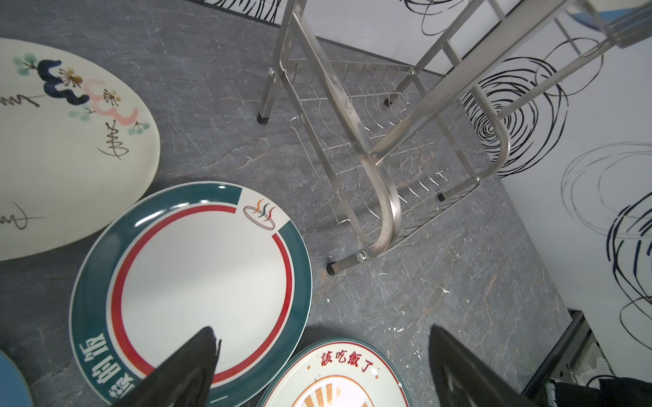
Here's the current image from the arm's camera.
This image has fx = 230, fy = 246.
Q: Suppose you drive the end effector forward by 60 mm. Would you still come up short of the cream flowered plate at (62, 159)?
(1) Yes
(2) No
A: 1
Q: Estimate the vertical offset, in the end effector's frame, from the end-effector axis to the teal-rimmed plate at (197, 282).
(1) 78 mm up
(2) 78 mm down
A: 2
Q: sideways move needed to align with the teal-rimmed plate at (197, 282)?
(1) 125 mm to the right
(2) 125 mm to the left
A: 2
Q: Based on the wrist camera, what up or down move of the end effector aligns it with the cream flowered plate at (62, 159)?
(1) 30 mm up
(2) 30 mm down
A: 1
